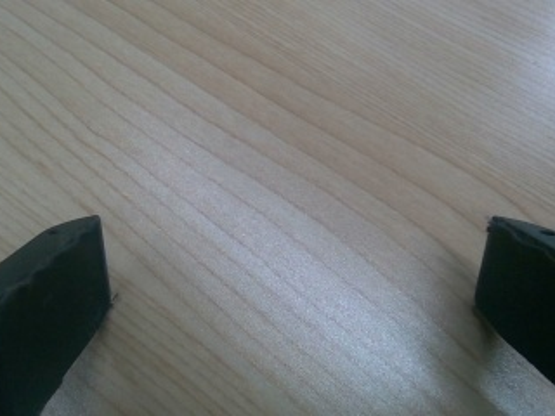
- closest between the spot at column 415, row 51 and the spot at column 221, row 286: the spot at column 221, row 286
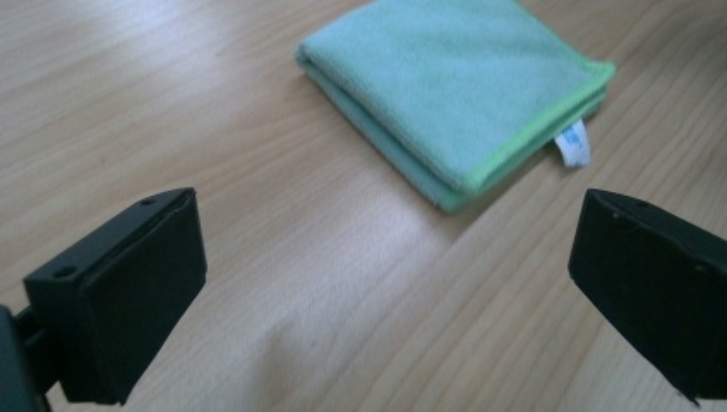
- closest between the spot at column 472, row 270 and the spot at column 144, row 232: the spot at column 144, row 232
